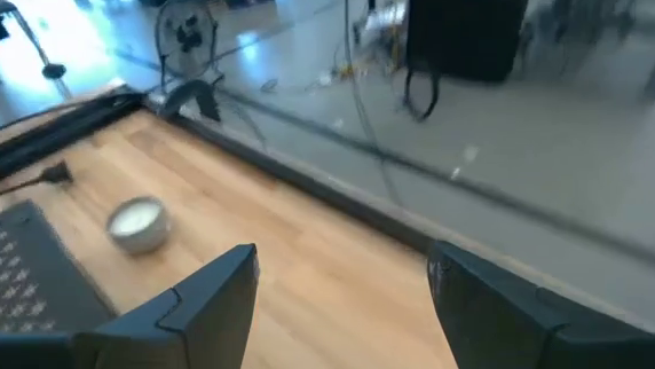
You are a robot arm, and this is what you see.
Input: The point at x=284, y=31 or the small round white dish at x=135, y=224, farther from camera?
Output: point at x=284, y=31
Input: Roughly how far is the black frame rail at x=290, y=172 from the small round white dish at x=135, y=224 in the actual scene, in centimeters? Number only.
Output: 18.3
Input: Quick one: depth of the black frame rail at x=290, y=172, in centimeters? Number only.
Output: 45.7
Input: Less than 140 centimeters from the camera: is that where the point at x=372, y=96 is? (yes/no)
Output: no
